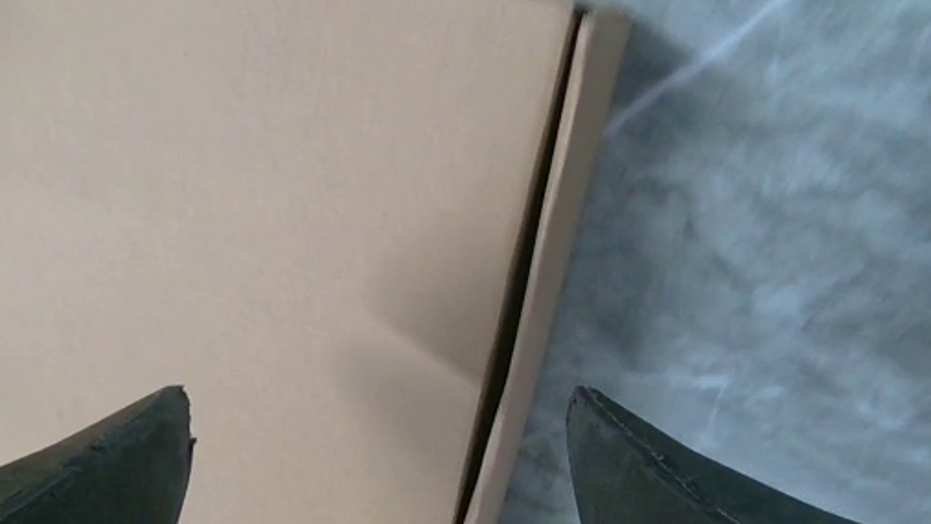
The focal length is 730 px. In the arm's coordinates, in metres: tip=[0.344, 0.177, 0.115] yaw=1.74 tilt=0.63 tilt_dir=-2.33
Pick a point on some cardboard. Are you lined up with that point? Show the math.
Cardboard: pixel (127, 159)
Spot straight below the gripper: (438, 343)
Error right in the image ≈ -0.089 m
Error up in the image ≈ 0.041 m
Image right, in the arm's axes = (cos(yaw), sin(yaw)) = (cos(1.74), sin(1.74)) = (-0.168, 0.986)
Image up, in the arm's axes = (-sin(yaw), cos(yaw)) = (-0.986, -0.168)
Move = error right * image right + error up * image up = -0.089 * (-0.168, 0.986) + 0.041 * (-0.986, -0.168) = (-0.025, -0.095) m
Goal = tip + move = (0.344, 0.177) + (-0.025, -0.095) = (0.319, 0.082) m
Length of the move = sqrt((-0.025)^2 + (-0.095)^2) = 0.098 m
Lined up (within 0.02 m)? 0.098 >= 0.02, so no
